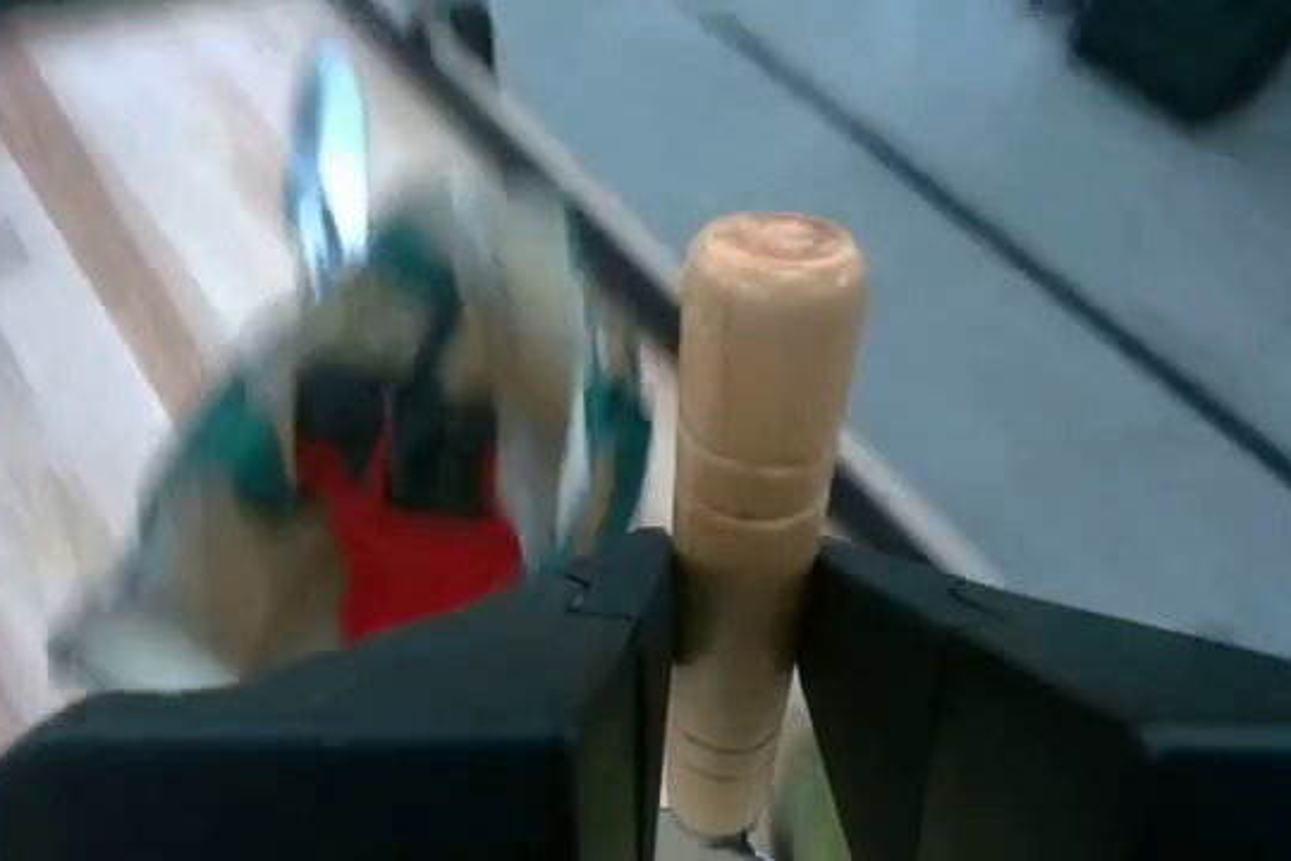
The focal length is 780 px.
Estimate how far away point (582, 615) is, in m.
0.065
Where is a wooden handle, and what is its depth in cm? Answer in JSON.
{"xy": [773, 276], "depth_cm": 7.5}
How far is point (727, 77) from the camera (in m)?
2.009
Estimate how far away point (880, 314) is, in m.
1.648
